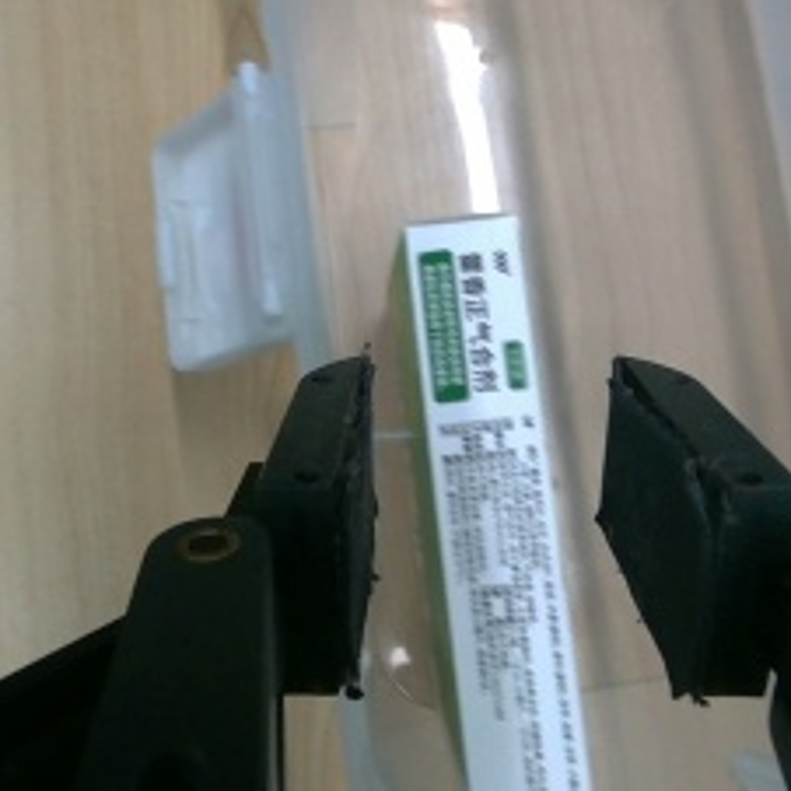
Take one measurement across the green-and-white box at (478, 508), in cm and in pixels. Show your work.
Actual size ≈ 2.7 cm
Edge pixels: (435, 514), (550, 500)
Size in the image = √((550 − 435)² + (514 − 500)²) = 116 px
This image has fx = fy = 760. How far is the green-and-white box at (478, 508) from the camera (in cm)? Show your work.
Distance from the camera = focal length × actual size / size in the image = 760 × 2.7 / 116 = 17.7 cm
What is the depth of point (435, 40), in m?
0.291
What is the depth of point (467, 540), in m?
0.173
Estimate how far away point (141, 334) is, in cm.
26.8
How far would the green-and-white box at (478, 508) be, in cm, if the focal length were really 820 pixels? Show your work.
Distance from the camera = focal length × actual size / size in the image = 820 × 2.7 / 116 = 19.1 cm
